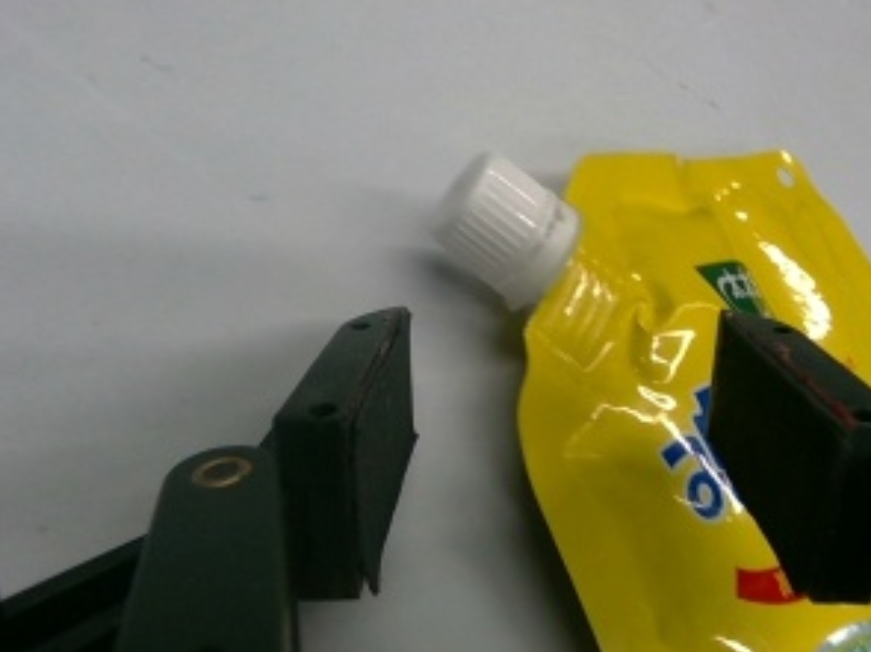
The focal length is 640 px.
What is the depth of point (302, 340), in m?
0.110
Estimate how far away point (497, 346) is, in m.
0.130
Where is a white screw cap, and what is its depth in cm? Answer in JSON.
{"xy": [503, 225], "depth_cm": 11.6}
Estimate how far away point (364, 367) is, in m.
0.075
